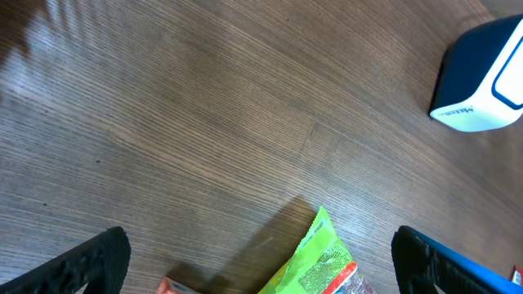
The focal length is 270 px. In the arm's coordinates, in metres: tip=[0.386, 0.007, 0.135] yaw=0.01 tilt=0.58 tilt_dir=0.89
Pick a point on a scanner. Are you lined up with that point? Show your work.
Scanner: at (482, 82)
Spot straight below the gripper: (195, 181)
Gap right in the image ≈ 0.294 m
Gap up in the image ≈ 0.104 m
Image right, in the arm's axes = (cos(yaw), sin(yaw)) = (cos(0.01), sin(0.01)) = (1.000, 0.010)
Image up, in the arm's axes = (-sin(yaw), cos(yaw)) = (-0.010, 1.000)
Move = gap right * image right + gap up * image up = 0.294 * (1.000, 0.010) + 0.104 * (-0.010, 1.000) = (0.293, 0.107) m
Target = tip + move = (0.386, 0.007) + (0.293, 0.107) = (0.679, 0.114) m
Distance to move = sqrt(0.293^2 + 0.107^2) = 0.312 m
Lined up (within 0.02 m)? 0.312 >= 0.02, so no
